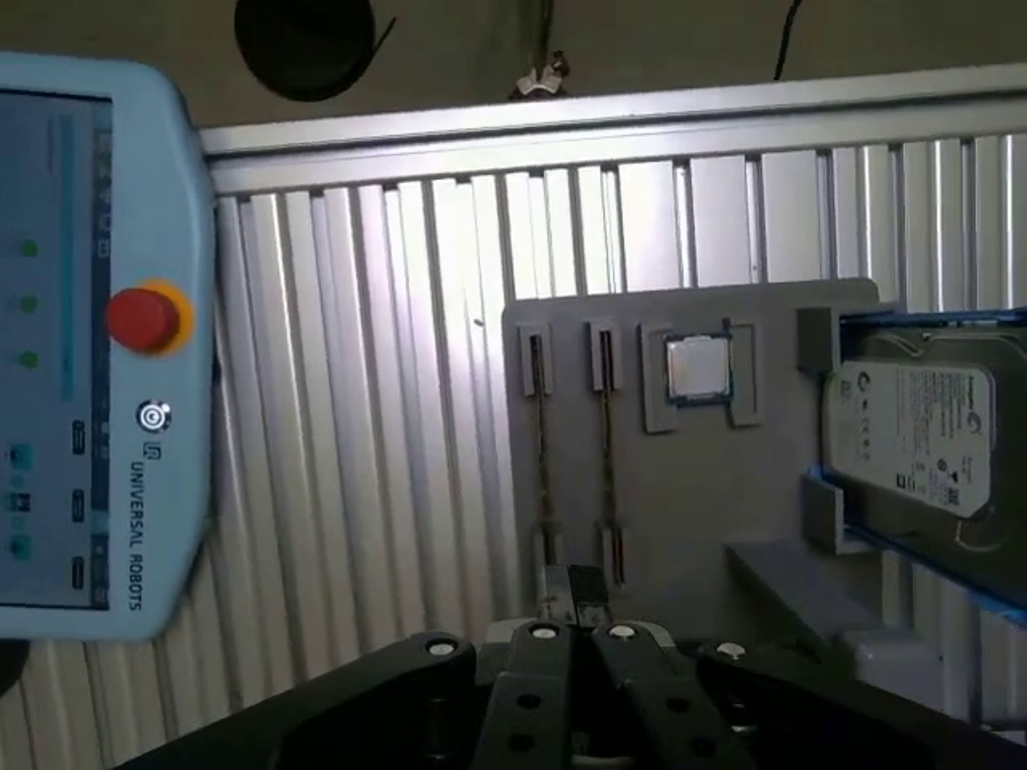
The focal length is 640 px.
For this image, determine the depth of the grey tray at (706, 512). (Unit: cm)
That's 35 centimetres.
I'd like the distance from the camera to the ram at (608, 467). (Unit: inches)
Looks like 14 inches.
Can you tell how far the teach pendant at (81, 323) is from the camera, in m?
Close to 0.32 metres.
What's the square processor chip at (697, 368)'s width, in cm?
The square processor chip at (697, 368): about 3 centimetres.
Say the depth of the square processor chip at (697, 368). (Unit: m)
0.33 metres, roughly.
